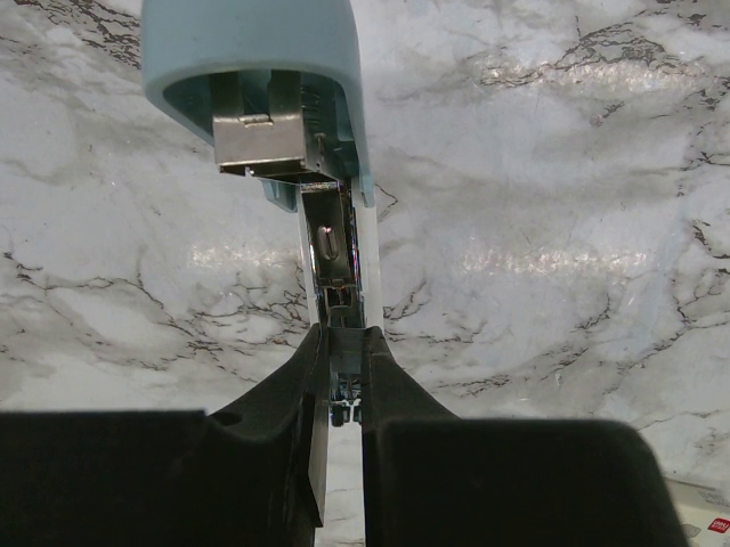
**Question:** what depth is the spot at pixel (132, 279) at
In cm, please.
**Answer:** 18.3

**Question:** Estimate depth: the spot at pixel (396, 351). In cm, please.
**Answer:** 19.5

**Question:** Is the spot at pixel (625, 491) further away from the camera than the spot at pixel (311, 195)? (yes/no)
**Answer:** no

